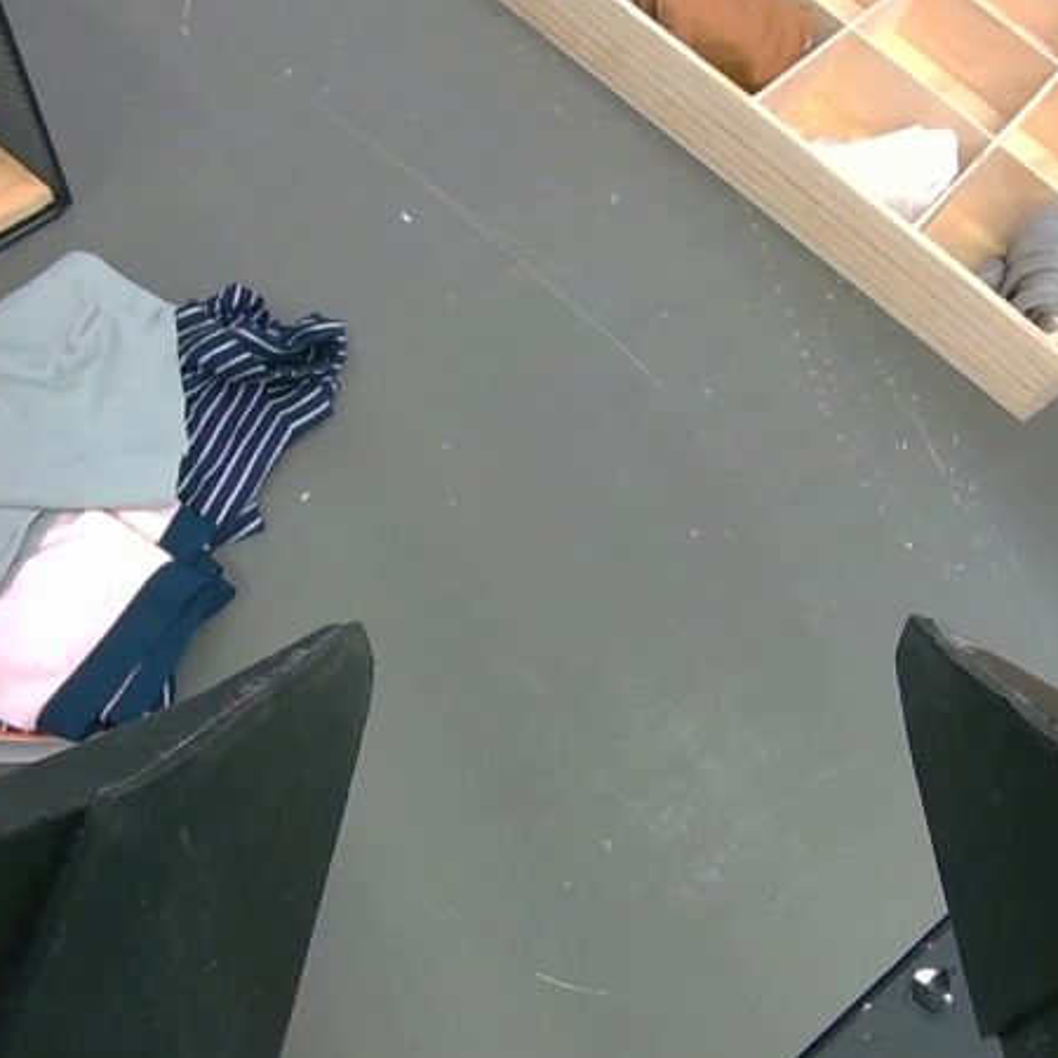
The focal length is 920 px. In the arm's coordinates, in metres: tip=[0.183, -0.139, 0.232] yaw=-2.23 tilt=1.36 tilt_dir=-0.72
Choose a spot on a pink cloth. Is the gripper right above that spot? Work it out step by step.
Pink cloth: at (1, 631)
Going straight down, the gripper lands at: (478, 846)
Error right in the picture ≈ -0.164 m
Error up in the picture ≈ 0.055 m
Picture right, in the arm's axes = (cos(yaw), sin(yaw)) = (cos(-2.23), sin(-2.23)) = (-0.612, -0.790)
Picture up, in the arm's axes = (-sin(yaw), cos(yaw)) = (0.790, -0.612)
Move = error right × picture right + error up × picture up = -0.164 × (-0.612, -0.790) + 0.055 × (0.790, -0.612) = (0.144, 0.096) m
Target = tip + move = (0.183, -0.139) + (0.144, 0.096) = (0.327, -0.043) m
Distance to move = √(0.144² + 0.096²) = 0.173 m
Lined up (within 0.02 m)? 0.173 ≥ 0.02, so no
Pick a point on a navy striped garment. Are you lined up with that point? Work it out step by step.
Navy striped garment: at (248, 410)
Going straight down, the gripper lands at: (478, 846)
Error right in the picture ≈ -0.108 m
Error up in the picture ≈ 0.161 m
Picture right, in the arm's axes = (cos(yaw), sin(yaw)) = (cos(-2.23), sin(-2.23)) = (-0.612, -0.790)
Picture up, in the arm's axes = (-sin(yaw), cos(yaw)) = (0.790, -0.612)
Move = error right × picture right + error up × picture up = -0.108 × (-0.612, -0.790) + 0.161 × (0.790, -0.612) = (0.193, -0.013) m
Target = tip + move = (0.183, -0.139) + (0.193, -0.013) = (0.376, -0.152) m
Distance to move = √(0.193² + (-0.013)²) = 0.193 m
Lined up (within 0.02 m)? 0.193 ≥ 0.02, so no
